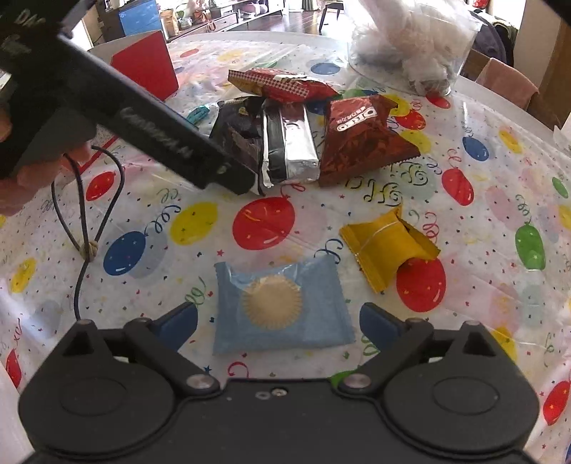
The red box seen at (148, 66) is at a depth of 27.1cm.
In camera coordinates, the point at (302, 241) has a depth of 19.2cm.
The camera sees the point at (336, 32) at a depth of 253.6cm.
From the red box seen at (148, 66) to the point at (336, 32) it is 343.9cm.
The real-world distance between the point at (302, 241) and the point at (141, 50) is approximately 32.8cm.
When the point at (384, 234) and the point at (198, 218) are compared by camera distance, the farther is the point at (198, 218).
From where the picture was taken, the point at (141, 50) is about 24.6cm away.
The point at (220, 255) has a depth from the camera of 19.1cm.
